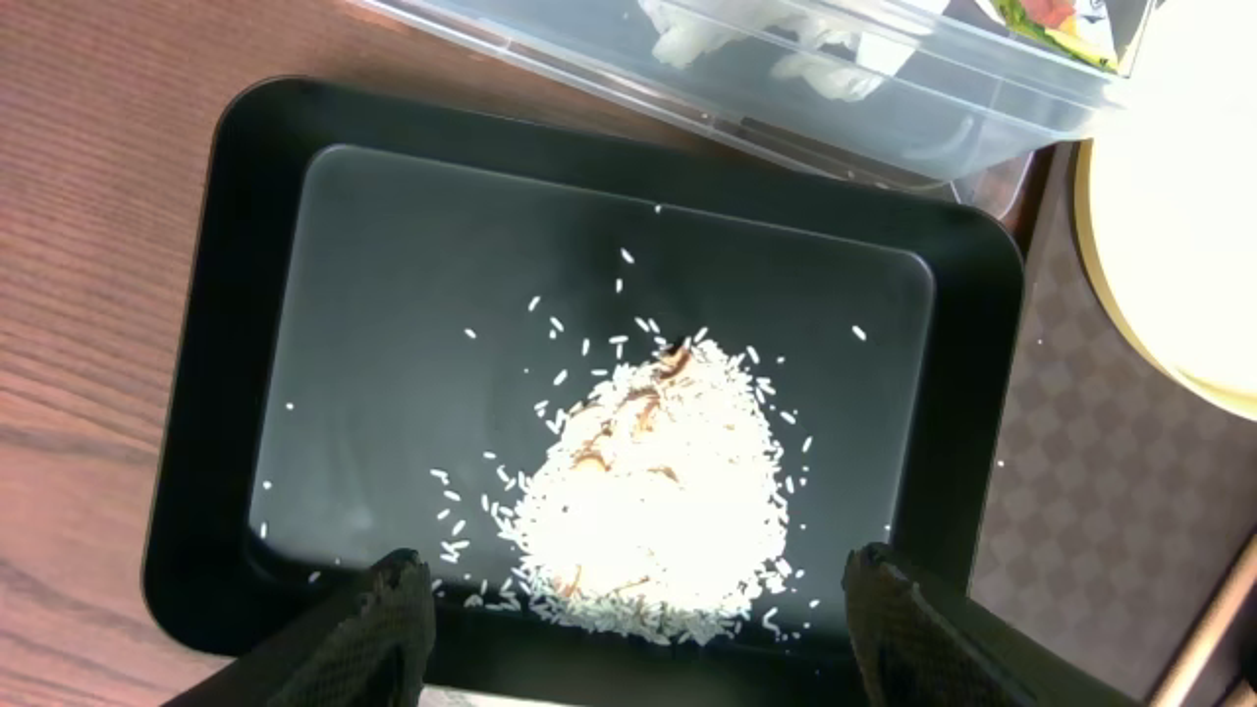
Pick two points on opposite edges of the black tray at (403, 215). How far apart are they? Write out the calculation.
Real span ≈ 27.4 cm
Edge pixels: (181, 353), (985, 487)
Span in the image = sqrt((985 - 181)^2 + (487 - 353)^2) = 815 px
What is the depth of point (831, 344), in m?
0.252
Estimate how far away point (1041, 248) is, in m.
0.255
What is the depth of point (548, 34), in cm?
23.5
